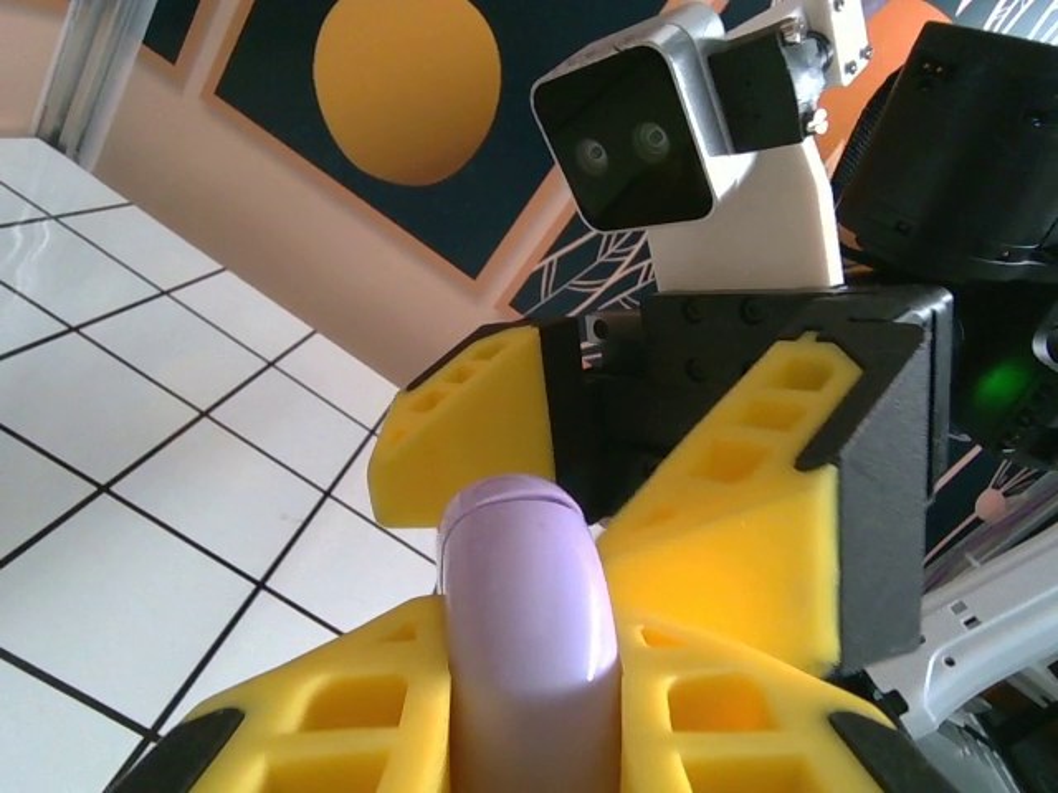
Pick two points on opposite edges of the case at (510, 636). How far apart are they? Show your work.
True size ≈ 1.9 cm
Opposite edges: (448, 640), (615, 630)
Apparent size = sqrt((615 - 448)^2 + (640 - 630)^2) = 167 px
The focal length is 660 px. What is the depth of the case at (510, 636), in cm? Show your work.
Depth = focal length * true size / apparent size = 660 * 1.9 / 167 = 7.5 cm
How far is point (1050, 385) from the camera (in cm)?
19.7
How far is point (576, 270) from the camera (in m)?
0.654
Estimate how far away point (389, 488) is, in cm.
14.8
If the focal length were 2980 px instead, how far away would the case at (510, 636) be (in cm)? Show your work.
Depth = focal length * true size / apparent size = 2980 * 1.9 / 167 = 33.9 cm
